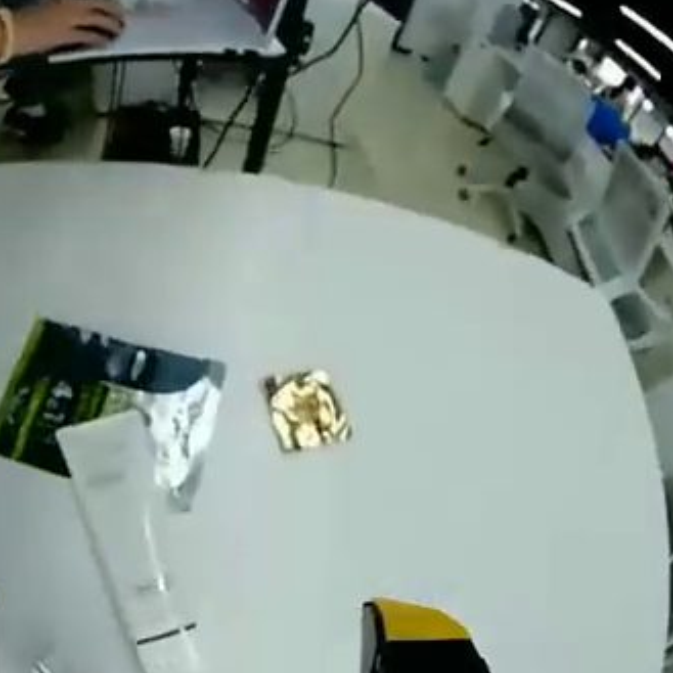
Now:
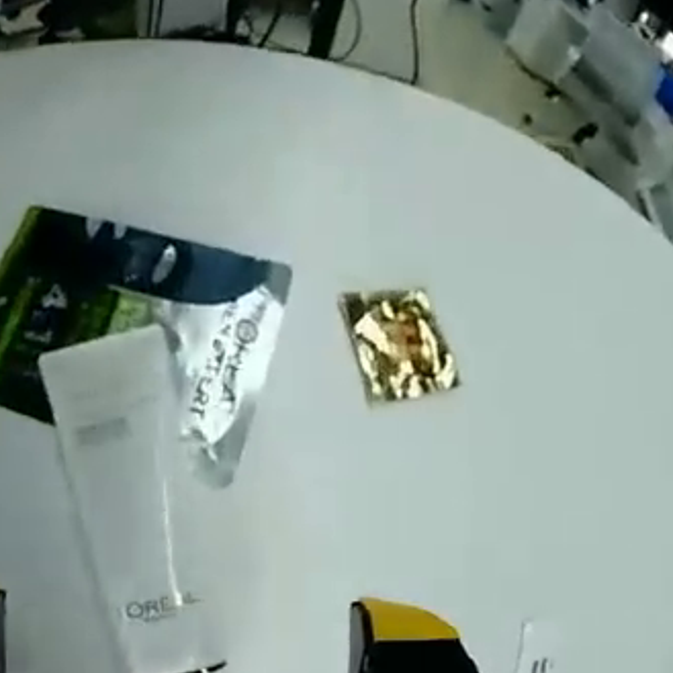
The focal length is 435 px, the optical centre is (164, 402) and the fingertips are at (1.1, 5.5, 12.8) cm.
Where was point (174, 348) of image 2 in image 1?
[148, 424]
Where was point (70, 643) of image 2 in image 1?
[89, 624]
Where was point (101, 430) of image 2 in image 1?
[104, 480]
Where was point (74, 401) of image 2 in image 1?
[84, 461]
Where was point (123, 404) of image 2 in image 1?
[118, 462]
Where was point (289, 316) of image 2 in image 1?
[224, 397]
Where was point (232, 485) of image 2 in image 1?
[190, 513]
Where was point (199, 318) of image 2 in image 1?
[163, 403]
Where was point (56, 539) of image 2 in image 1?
[75, 555]
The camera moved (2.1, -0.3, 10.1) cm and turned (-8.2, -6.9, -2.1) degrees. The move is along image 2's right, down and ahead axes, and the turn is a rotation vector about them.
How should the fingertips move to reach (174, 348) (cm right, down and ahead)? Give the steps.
Same point in image 1: (148, 424)
Lens distortion: small
Corrected for the turn = (148, 424) rotated by (8.2, 6.9, 2.1) degrees = (201, 362)
Shift in x = 201 - 174 = 27 px
Pixels from centre = 201 - 164 = 37 px
Depth = (focal length · move right - pixels from centre · move ahead) / shift = (435 · 2.1 - 37 · 10.1) / 27 = (913.5 - 373.7) / 27 = 539.8 / 27 = 20.0 cm
Right of the camera = (x - centre x) · depth / focal length = (174 - 164) · 20.0 / 435 = 0.5 cm
Down from the camera = (y - centre y) · depth / focal length = (348 - 402) · 20.0 / 435 = -2.5 cm
From the fingertips = (right, down, depth) - fingertips = (0.5, -2.5, 20.0) - (1.1, 5.5, 12.8) = (-0.6, -8.0, 7.2) cm
Between the fingers? no
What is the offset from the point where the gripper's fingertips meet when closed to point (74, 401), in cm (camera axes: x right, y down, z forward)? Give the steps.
Same point in image 1: (84, 461)
Lens distortion: small
Corrected for the turn = (84, 461) rotated by (8.2, 6.9, 2.1) degrees = (137, 396)
Shift in x = 137 - 74 = 63 px
Pixels from centre = 137 - 164 = -27 px
Depth = (focal length · move right - pixels from centre · move ahead) / shift = (435 · 2.1 - (-27) · 10.1) / 63 = (913.5 - (-272.7)) / 63 = 1186.2 / 63 = 18.8 cm
Right of the camera = (x - centre x) · depth / focal length = (74 - 164) · 18.8 / 435 = -3.9 cm
Down from the camera = (y - centre y) · depth / focal length = (401 - 402) · 18.8 / 435 = 0.0 cm
From the fingertips = (right, down, depth) - fingertips = (-3.9, 0.0, 18.8) - (1.1, 5.5, 12.8) = (-5.0, -5.5, 6.0) cm
Between the fingers? no
